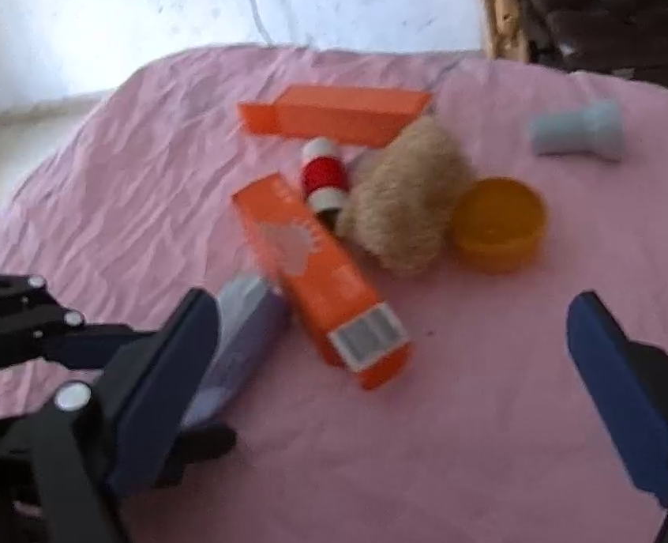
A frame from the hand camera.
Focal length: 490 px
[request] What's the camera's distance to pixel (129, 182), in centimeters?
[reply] Roughly 28.6 cm.
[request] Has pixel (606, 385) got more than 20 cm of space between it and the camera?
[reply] Nope
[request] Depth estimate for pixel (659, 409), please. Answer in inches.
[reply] 2.7 in from the camera.
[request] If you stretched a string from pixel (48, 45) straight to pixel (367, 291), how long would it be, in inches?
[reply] roughly 97.8 in
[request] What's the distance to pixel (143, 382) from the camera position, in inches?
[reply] Roughly 3.3 in.
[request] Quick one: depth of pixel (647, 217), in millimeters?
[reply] I'd estimate 189 mm.
